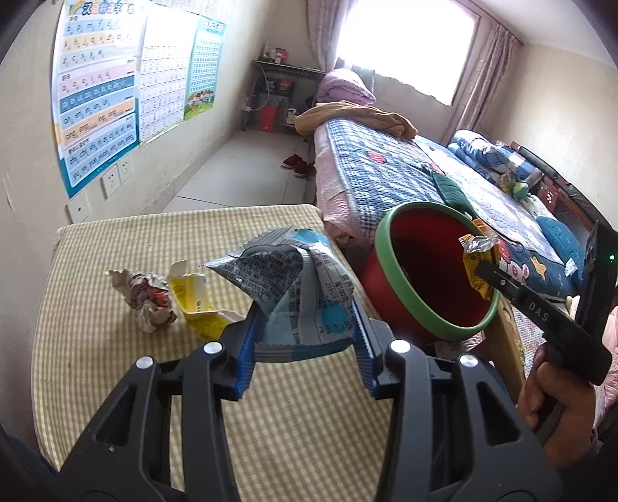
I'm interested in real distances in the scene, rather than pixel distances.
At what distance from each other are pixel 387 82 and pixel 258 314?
111.11 inches

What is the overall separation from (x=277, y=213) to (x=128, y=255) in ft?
0.959

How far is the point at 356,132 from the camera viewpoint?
1.020 metres

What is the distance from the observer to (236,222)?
42.0 cm

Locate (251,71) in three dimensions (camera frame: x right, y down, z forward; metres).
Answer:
(-0.531, -1.623, 1.791)

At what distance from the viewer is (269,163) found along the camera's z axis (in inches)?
65.16

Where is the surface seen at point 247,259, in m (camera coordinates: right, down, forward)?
(-0.029, 0.008, 0.111)

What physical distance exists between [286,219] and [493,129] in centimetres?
330.3

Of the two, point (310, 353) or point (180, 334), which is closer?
point (310, 353)

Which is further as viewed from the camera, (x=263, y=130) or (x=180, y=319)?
(x=263, y=130)

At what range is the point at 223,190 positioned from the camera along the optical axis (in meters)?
1.282

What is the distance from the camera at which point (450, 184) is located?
2.519 feet

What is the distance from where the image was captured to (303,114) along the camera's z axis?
1.348 meters

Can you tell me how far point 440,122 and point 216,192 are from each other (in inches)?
105.12

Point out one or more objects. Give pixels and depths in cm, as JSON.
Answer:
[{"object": "crumpled paper ball", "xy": [145, 299], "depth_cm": 22.5}, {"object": "torn yellow box", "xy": [197, 301], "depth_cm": 24.5}, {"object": "yellow checked cloth", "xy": [116, 348], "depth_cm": 19.9}]

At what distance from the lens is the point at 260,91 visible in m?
2.001

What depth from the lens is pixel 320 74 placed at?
1924 millimetres

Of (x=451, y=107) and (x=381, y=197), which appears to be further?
(x=451, y=107)
